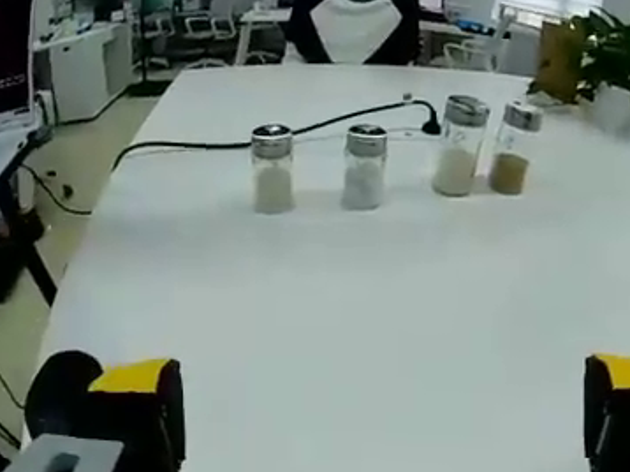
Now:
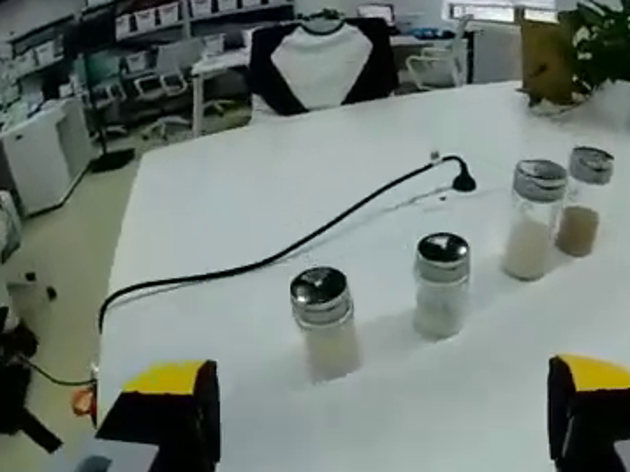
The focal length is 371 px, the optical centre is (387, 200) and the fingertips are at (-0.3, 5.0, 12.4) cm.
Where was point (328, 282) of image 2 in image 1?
[278, 131]
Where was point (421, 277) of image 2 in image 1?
[348, 153]
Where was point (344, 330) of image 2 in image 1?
[284, 172]
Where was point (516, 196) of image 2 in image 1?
[447, 123]
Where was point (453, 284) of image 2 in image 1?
[371, 160]
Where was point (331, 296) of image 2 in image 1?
[277, 134]
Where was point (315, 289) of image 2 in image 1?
[270, 133]
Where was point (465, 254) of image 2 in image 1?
[383, 139]
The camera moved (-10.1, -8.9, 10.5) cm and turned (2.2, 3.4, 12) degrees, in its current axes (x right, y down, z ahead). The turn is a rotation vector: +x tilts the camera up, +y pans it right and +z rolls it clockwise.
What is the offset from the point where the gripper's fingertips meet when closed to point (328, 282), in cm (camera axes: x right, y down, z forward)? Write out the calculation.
In image 1: (278, 131)
Lens distortion: small
With the camera's turn undone = (278, 131) rotated by (-2.2, -3.4, -12) degrees = (244, 171)
Disparity in y = 171 - 282 = -111 px
Pixels from centre = 171 - 200 = -29 px
Depth = (focal length * move down - pixels from centre * move ahead) / disparity = (371 * (-8.9) - (-29) * 10.5) / (-111) = (-3301.9 - (-304.5)) / (-111) = -2997.4 / (-111) = 27.0 cm
Right of the camera ~ -4.4 cm
Down from the camera ~ 6.2 cm
Offset = (right, down, depth) - fingertips = (-4.4, 6.2, 27.0) - (-0.3, 5.0, 12.4) = (-4.1, 1.2, 14.6) cm
Between the fingers? no
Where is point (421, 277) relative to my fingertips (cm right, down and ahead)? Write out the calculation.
In image 1: (348, 153)
Lens distortion: small
With the camera's turn undone = (348, 153) rotated by (-2.2, -3.4, -12) degrees = (318, 178)
Disparity in x = 318 - 421 = -103 px
Pixels from centre = 318 - 387 = -69 px
Depth = (focal length * move right - pixels from centre * move ahead) / disparity = (371 * (-10.1) - (-69) * 10.5) / (-103) = (-3747.1 - (-724.5)) / (-103) = -3022.6 / (-103) = 29.3 cm
Right of the camera = (x - centre x) * depth / focal length = (421 - 387) * 29.3 / 371 = 2.7 cm
Down from the camera = (y - centre y) * depth / focal length = (277 - 200) * 29.3 / 371 = 6.1 cm
Offset = (right, down, depth) - fingertips = (2.7, 6.1, 29.3) - (-0.3, 5.0, 12.4) = (3.0, 1.1, 16.9) cm
Between the fingers? no
